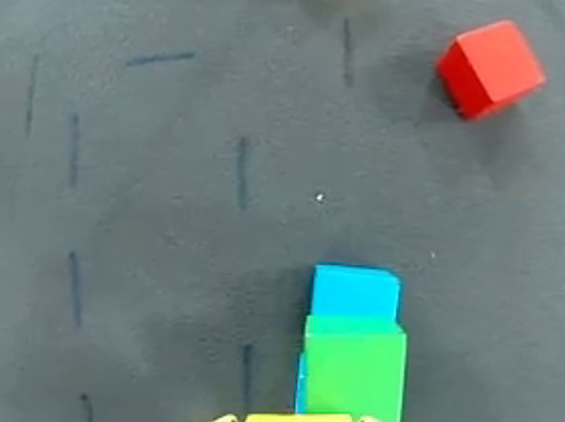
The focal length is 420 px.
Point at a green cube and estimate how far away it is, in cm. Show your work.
Location: (354, 354)
Edges: (308, 368), (402, 372)
Size in pixels = sqrt((402 - 308)^2 + (372 - 368)^2) = 94 px
Real size: about 2.8 cm
Distance = focal length * real size / size in pixels = 420 * 2.8 / 94 = 12.5 cm
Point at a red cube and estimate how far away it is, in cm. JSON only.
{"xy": [489, 67], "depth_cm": 13.9}
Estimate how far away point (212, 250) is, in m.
0.18
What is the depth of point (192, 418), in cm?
18.3
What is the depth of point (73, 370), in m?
0.18
